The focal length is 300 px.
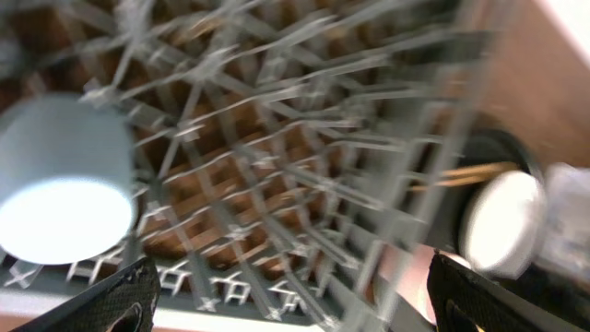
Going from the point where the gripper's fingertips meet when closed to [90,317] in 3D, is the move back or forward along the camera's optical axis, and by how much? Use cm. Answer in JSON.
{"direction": "back", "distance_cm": 3.0}

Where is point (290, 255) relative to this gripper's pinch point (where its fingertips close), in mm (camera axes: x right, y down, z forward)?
(-4, 62, 227)

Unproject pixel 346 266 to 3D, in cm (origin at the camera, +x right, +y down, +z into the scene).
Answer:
(5.5, 11.0, 33.0)

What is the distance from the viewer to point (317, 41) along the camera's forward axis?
0.958 feet

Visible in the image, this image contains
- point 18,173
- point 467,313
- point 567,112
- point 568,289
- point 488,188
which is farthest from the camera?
point 568,289

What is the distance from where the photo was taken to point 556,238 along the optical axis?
1.666 feet

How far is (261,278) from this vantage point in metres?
0.31

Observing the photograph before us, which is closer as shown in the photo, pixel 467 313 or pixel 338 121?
pixel 467 313

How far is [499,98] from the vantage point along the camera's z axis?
0.44m

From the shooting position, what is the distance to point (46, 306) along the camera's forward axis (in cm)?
21.6

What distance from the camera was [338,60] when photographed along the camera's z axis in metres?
0.30

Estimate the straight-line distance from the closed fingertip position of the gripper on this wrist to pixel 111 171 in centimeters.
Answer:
11.6

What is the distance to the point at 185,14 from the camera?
0.776 ft

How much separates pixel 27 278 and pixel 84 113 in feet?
0.45

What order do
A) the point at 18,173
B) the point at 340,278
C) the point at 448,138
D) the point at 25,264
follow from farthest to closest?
the point at 340,278
the point at 448,138
the point at 25,264
the point at 18,173

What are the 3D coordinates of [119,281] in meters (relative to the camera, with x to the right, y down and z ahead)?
(-0.045, 0.029, 0.076)

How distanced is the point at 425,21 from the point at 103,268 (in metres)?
0.41

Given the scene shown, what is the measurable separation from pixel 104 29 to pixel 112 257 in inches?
6.84

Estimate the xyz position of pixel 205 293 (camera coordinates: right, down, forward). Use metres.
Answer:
(-0.085, 0.119, 0.279)

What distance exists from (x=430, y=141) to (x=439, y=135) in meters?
0.01

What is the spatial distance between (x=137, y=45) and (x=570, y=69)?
2.182 ft

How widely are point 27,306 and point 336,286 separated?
10.46 inches

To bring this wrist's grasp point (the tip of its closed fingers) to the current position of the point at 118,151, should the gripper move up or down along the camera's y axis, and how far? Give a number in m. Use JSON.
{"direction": "up", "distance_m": 0.042}

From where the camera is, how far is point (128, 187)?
0.16 m

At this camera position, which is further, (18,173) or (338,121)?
(338,121)

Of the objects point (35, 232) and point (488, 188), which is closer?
point (35, 232)

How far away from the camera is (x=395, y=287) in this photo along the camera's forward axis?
0.884 feet
